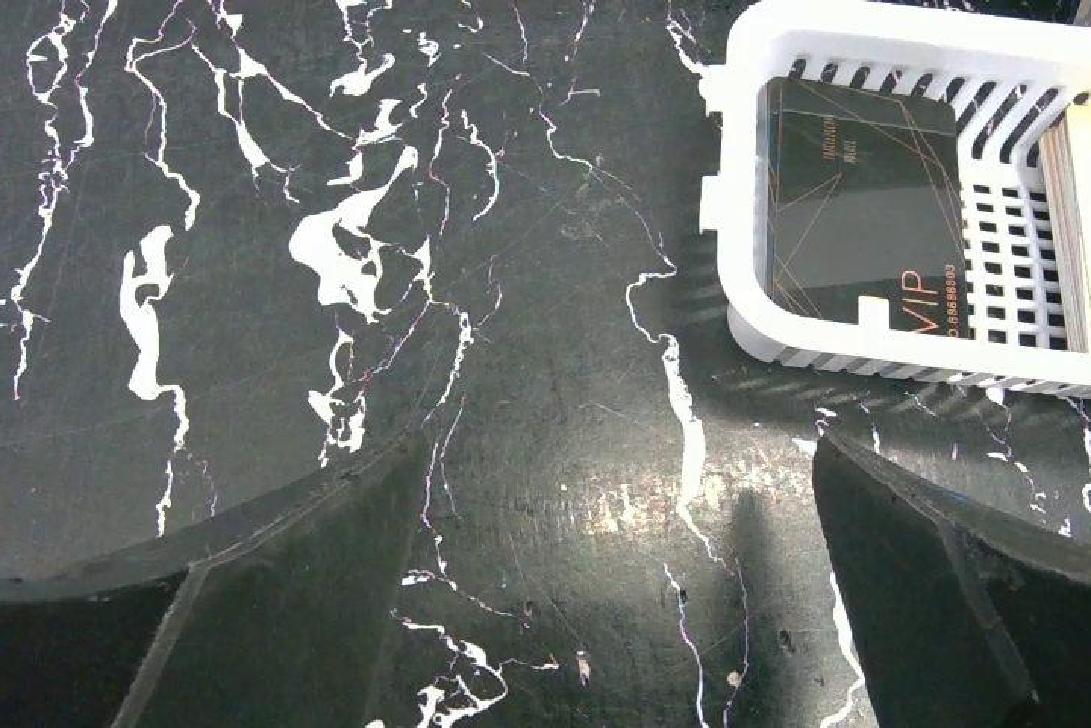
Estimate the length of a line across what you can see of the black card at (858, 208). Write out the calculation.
Actual span ≈ 5.6 cm
Endpoints: (769, 208), (959, 208)
Span in the image = 959 − 769 = 190 px
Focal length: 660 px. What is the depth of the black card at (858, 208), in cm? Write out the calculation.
Distance from the camera = focal length × actual span / span in the image = 660 × 5.6 / 190 = 19.5 cm
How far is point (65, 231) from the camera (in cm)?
18.6
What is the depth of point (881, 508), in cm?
11.2
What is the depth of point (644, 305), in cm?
19.2
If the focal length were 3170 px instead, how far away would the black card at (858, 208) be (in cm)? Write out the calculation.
Distance from the camera = focal length × actual span / span in the image = 3170 × 5.6 / 190 = 93.4 cm
